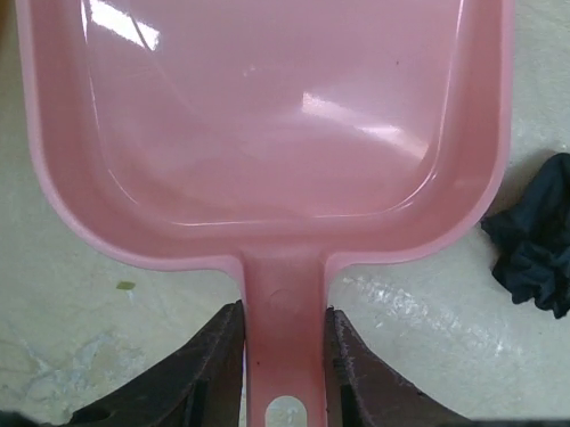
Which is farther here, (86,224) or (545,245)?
(545,245)

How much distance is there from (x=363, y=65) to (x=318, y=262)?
7.0 cm

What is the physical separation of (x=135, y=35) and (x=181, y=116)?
1.16 inches

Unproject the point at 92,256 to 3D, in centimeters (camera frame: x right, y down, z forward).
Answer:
(-8.4, 1.9, 21.9)

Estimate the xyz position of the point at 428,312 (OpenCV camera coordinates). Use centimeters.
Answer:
(6.2, 4.3, 20.6)

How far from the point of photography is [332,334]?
0.115 m

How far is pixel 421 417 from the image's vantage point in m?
0.069

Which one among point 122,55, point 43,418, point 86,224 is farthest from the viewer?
point 43,418

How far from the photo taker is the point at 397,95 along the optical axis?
0.170 metres

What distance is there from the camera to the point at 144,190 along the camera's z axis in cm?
17.4

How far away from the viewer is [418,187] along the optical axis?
0.566 feet

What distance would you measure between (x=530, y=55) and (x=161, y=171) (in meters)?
0.142

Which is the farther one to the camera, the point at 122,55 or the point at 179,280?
the point at 179,280

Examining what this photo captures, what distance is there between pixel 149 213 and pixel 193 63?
53 millimetres

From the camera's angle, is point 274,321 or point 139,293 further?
point 139,293

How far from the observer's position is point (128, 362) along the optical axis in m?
0.228

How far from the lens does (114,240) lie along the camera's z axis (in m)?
0.149

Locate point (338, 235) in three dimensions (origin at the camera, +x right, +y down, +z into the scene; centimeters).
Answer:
(1.8, 0.7, 16.3)

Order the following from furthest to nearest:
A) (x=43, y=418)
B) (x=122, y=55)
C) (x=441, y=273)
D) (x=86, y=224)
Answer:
(x=43, y=418)
(x=441, y=273)
(x=122, y=55)
(x=86, y=224)

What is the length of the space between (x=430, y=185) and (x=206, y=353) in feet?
0.341

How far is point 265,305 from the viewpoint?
14.9cm

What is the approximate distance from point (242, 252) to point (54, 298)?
0.120m

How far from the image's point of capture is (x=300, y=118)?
172mm
